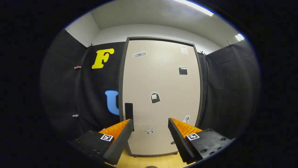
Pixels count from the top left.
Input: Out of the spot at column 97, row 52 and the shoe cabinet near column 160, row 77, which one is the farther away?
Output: I'd go with the spot at column 97, row 52.
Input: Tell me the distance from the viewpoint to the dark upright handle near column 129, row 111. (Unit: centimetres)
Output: Maybe 28.5 cm.
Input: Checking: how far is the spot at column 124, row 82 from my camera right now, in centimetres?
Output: Roughly 29.2 cm.
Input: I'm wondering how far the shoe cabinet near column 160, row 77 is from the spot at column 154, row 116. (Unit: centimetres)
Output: Approximately 18.3 cm.
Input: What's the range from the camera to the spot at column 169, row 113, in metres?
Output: The camera is 0.289 m from the spot at column 169, row 113.
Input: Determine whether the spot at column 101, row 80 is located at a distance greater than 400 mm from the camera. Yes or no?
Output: Yes
